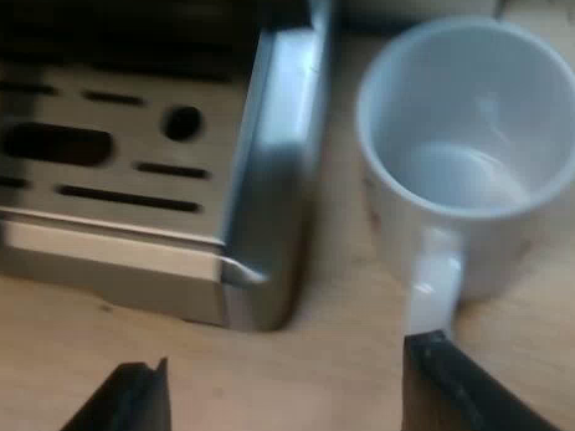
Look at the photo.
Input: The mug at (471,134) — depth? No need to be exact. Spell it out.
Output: three hundred fifty-eight millimetres
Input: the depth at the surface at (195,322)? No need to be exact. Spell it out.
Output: three hundred fifty-nine millimetres
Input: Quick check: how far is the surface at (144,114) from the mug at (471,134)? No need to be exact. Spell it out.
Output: one hundred fifty millimetres
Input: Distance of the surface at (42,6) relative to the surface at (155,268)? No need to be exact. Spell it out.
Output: one hundred forty-eight millimetres
